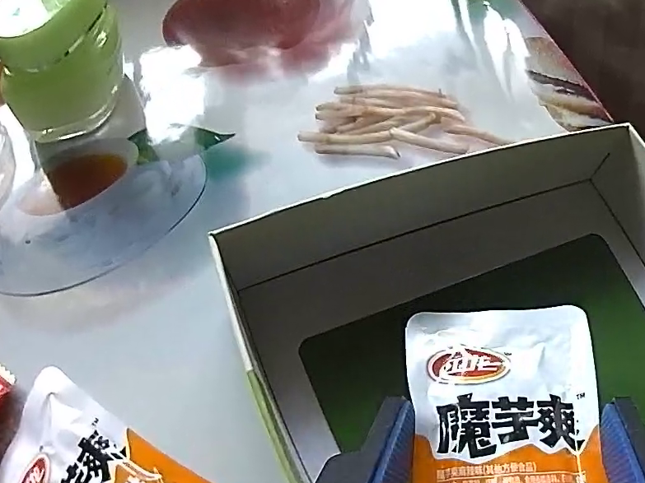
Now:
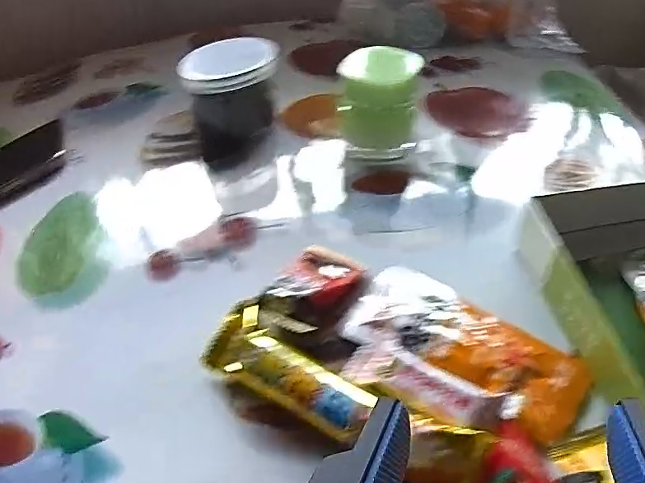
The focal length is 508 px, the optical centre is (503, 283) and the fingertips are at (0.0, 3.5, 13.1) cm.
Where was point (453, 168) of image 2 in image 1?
[191, 133]
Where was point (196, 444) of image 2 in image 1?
out of view
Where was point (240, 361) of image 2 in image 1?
out of view
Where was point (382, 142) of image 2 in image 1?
[61, 116]
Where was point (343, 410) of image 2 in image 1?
out of view
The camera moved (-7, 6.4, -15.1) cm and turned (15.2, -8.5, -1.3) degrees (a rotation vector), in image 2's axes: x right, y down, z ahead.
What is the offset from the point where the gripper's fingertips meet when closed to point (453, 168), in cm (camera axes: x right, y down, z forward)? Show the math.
Same point in image 1: (191, 133)
Lens distortion: too large to triangulate
Estimated depth ≈ 34.1 cm
Right of the camera ≈ -3.4 cm
Down from the camera ≈ -7.9 cm
From the fingertips = (right, down, depth) - fingertips = (-3.4, -7.9, 34.1) - (0.0, 3.5, 13.1) = (-3.4, -11.4, 21.0) cm
Would closing now pinch that exact spot? no
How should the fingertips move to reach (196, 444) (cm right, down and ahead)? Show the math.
Same point in image 1: out of view, so can't triangulate
Estimated depth ≈ 18.6 cm
Right of the camera ≈ -13.5 cm
Down from the camera ≈ 7.1 cm
From the fingertips = (right, down, depth) - fingertips = (-13.5, 7.1, 18.6) - (0.0, 3.5, 13.1) = (-13.5, 3.6, 5.5) cm
Would closing now pinch that exact spot? no
